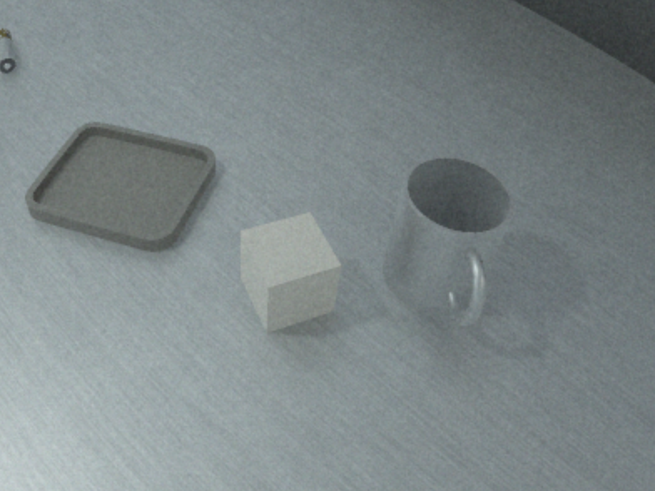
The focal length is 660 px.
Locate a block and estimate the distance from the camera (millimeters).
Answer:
[289, 271], 436 millimeters

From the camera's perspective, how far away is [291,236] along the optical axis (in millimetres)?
456

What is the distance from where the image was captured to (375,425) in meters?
0.424

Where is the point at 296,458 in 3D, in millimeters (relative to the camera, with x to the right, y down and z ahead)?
(-21, 135, 403)

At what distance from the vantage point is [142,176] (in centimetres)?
55.4

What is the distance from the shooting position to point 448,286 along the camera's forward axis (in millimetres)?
465

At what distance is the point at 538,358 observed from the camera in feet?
1.546

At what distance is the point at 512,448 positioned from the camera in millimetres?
420

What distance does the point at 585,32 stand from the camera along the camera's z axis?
2.671 ft

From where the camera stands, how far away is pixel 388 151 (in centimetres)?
61.0

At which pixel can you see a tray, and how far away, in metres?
[122, 186], 0.544 metres

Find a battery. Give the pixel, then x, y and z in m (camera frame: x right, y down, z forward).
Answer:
(4, 50), at (-0.354, -0.216, 0.641)
